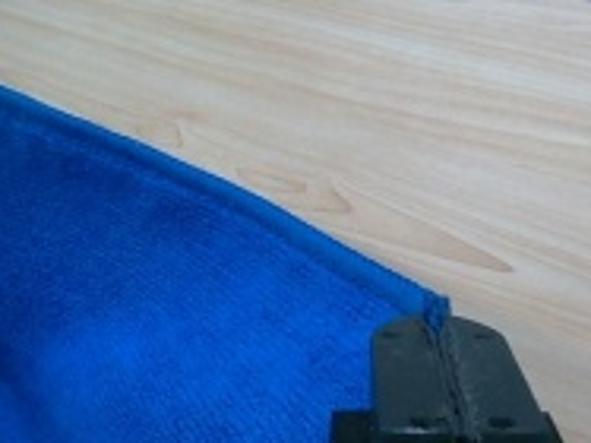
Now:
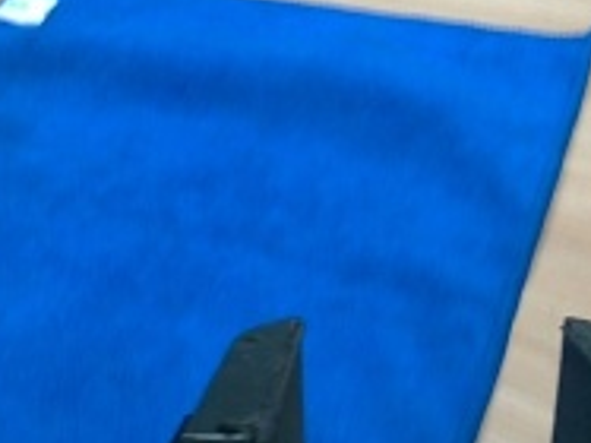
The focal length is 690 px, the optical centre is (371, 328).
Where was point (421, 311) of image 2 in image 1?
hidden
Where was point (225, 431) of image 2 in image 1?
on the gripper
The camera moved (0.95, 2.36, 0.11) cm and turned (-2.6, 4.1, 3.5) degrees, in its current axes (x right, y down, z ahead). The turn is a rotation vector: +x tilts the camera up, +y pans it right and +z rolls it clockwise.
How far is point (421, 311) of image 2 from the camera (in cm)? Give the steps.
Match in image 1: hidden, so can't triangulate
Estimated depth ~ 21.2 cm
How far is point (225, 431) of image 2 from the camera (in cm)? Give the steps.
Match in image 1: it moves with the camera, so can't triangulate
Estimated depth ~ 7.2 cm
